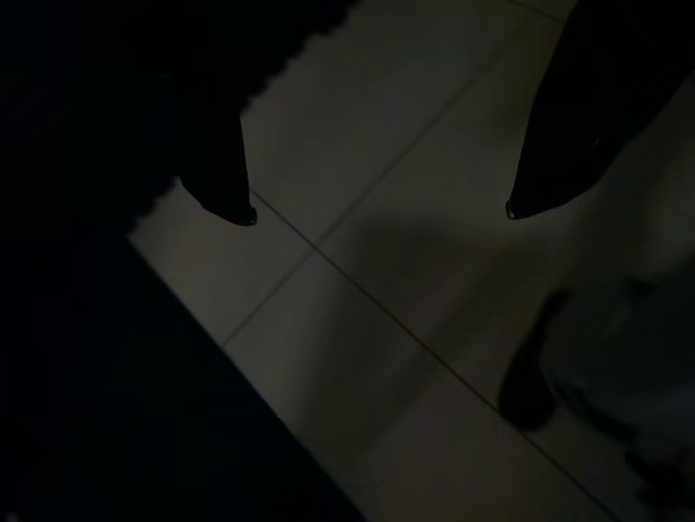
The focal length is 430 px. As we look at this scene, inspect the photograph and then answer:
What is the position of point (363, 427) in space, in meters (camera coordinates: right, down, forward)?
(0.023, 0.242, 0.647)

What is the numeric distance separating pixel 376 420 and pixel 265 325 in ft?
0.839

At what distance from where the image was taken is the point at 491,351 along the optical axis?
2.033ft

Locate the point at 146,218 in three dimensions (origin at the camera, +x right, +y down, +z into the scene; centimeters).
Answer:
(-44.8, -11.0, 94.8)

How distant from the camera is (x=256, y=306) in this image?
783 mm

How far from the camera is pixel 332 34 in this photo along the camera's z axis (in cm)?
94.9

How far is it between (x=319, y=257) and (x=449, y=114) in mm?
350

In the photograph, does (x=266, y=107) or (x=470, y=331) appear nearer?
(x=470, y=331)

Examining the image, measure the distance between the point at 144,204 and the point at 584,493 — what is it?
96.1 centimetres

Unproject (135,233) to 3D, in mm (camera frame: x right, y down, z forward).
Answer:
(-469, -76, 942)

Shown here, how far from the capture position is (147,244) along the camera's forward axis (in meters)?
0.923

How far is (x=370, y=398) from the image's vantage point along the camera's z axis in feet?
2.154

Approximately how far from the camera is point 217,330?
2.629 feet

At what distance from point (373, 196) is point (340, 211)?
0.215ft

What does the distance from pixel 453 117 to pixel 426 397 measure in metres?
0.490

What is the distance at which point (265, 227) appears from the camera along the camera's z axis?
834mm

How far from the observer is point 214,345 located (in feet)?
2.588

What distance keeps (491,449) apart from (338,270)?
36.1cm

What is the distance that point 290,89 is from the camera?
0.933 m

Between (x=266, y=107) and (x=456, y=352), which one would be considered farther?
(x=266, y=107)
